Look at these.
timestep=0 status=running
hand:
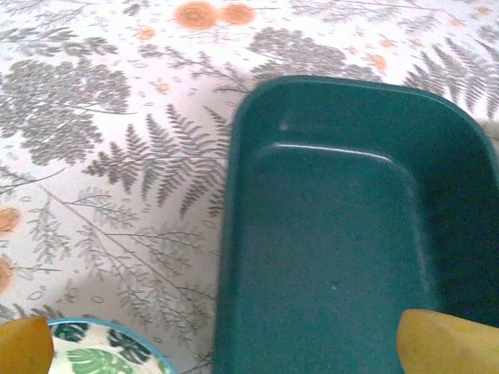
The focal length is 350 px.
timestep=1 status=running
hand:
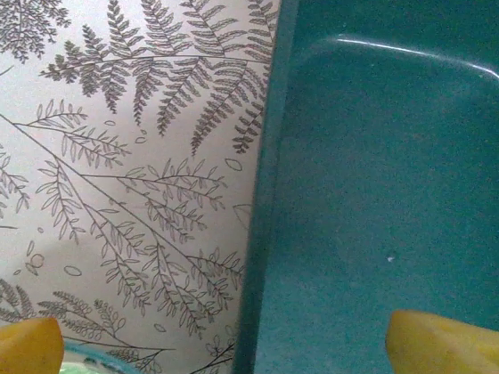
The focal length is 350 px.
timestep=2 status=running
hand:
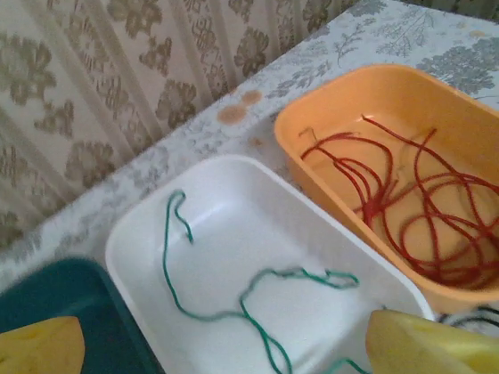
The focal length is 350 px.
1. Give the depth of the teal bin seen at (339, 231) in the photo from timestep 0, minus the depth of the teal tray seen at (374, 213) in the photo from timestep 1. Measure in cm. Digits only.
8.0
